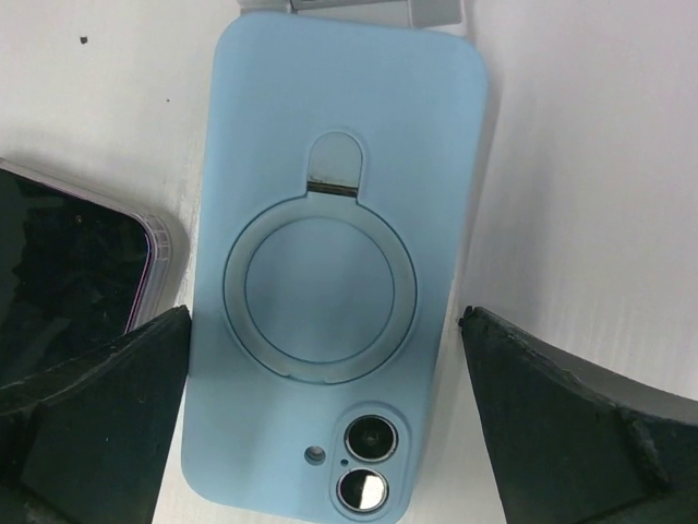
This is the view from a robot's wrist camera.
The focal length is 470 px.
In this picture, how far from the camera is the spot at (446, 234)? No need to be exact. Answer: Around 133 millimeters.
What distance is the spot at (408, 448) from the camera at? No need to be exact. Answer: Maybe 141 millimeters.
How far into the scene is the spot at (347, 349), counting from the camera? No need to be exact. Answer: Its depth is about 137 millimeters.
